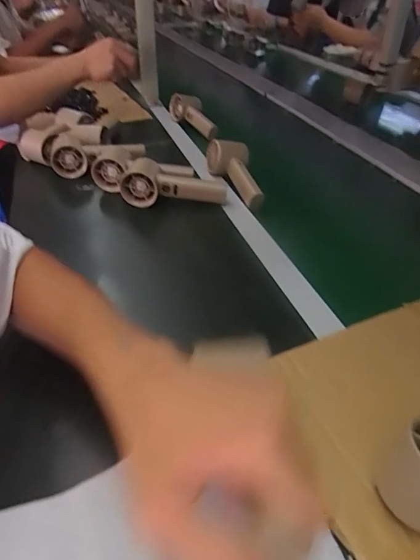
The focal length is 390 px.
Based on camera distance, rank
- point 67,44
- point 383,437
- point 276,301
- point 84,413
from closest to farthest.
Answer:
point 383,437, point 84,413, point 276,301, point 67,44

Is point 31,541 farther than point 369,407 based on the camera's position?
No

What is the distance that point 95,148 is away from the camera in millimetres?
665

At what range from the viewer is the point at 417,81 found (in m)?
1.053

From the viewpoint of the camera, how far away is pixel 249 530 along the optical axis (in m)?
0.164

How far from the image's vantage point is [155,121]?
0.890 meters

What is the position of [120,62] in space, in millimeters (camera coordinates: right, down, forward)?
(-190, -462, 817)

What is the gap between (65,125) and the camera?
2.463 feet

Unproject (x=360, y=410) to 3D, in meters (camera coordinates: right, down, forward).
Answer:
(0.121, 0.105, 0.311)

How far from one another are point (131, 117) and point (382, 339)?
2.656ft

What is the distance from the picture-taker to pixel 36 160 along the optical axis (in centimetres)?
70.4

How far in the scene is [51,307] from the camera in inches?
11.97

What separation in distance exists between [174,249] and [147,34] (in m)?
0.653

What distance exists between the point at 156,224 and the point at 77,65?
0.562m

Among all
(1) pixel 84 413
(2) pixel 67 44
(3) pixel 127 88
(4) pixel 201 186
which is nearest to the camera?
(1) pixel 84 413

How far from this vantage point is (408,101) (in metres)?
1.104

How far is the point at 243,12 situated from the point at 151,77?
170.7 cm

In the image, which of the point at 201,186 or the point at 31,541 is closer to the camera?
the point at 31,541

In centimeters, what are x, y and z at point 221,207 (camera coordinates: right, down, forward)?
(1.7, -11.0, 58.6)

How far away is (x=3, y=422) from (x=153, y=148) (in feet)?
1.923

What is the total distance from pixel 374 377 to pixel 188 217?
33.9 centimetres

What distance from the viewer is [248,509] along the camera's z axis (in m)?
0.167

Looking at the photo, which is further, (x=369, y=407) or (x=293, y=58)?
(x=293, y=58)
